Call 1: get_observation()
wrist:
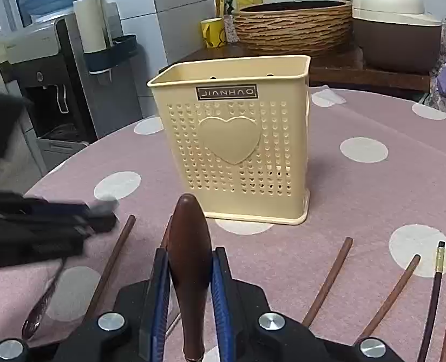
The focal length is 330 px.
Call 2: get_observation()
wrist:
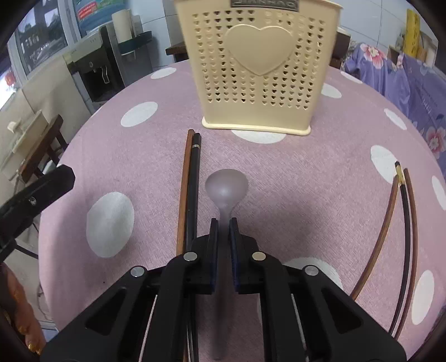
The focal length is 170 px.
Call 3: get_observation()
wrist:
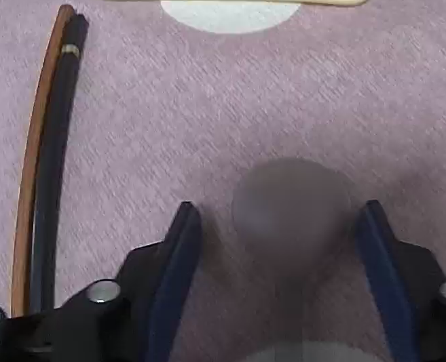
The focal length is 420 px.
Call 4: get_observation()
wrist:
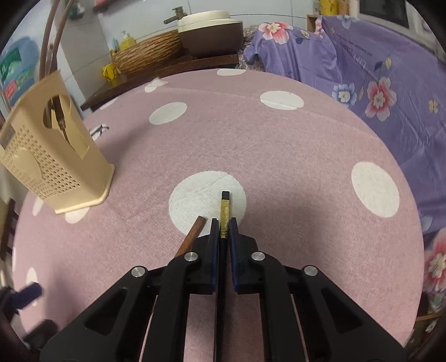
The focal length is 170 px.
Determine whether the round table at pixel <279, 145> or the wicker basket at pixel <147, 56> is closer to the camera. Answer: The round table.
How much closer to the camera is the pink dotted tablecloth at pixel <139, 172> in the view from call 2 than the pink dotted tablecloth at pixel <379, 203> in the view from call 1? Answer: 168 millimeters.
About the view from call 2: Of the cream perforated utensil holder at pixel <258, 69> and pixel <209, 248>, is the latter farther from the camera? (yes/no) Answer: No.
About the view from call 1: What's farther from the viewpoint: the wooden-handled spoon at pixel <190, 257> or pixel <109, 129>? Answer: Pixel <109, 129>.
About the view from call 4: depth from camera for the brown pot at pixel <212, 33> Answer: 412 millimeters.
